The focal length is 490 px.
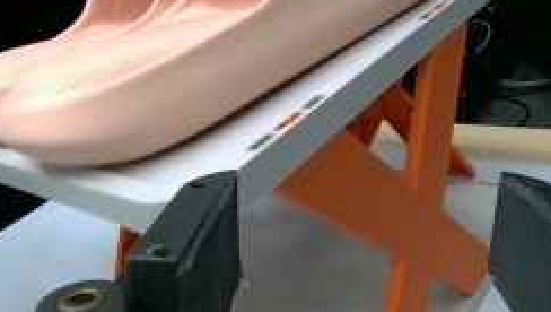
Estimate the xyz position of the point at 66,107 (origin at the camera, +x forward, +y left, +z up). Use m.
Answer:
(0.157, 0.064, 0.015)

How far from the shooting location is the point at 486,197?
34.9 centimetres

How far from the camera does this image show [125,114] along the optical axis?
0.16 meters

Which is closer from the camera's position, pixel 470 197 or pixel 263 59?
pixel 263 59

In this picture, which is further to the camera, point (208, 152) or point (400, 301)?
point (400, 301)

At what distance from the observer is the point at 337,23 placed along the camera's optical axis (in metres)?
0.20

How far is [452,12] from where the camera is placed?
220 mm

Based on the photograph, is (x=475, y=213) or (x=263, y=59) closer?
(x=263, y=59)

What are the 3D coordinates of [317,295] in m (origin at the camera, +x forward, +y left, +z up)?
(0.322, -0.028, -0.092)

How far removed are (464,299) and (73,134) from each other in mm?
229

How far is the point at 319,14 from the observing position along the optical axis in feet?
0.64

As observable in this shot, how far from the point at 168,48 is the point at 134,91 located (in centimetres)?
2.2

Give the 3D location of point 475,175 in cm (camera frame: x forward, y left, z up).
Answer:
(37.4, -15.8, -1.5)

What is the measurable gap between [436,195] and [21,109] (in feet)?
0.56

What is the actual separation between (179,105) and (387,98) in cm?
26.1

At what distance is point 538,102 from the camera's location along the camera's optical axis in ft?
5.78

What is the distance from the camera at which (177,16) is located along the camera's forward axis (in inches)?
9.46

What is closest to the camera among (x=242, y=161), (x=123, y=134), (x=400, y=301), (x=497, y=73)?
(x=242, y=161)

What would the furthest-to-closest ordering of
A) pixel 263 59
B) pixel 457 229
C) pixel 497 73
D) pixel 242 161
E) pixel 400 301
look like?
pixel 497 73 > pixel 457 229 > pixel 400 301 > pixel 263 59 > pixel 242 161

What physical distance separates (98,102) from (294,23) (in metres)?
0.08

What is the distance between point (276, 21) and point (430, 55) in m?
0.07

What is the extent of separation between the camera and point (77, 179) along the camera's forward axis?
0.558ft

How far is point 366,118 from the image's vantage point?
41.5 cm
